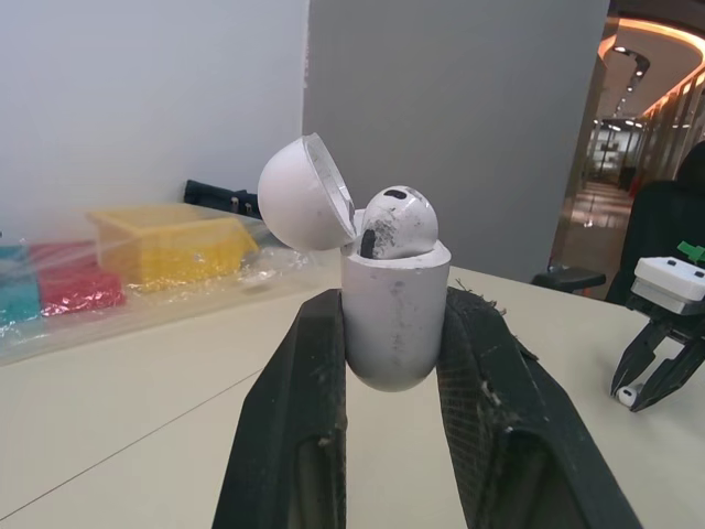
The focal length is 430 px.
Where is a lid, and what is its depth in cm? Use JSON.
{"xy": [306, 208], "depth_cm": 7.4}
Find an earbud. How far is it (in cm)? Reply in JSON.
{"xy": [400, 220], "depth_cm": 7.8}
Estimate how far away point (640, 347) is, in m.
0.363
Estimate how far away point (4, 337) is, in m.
0.349
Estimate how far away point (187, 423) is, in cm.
29.4
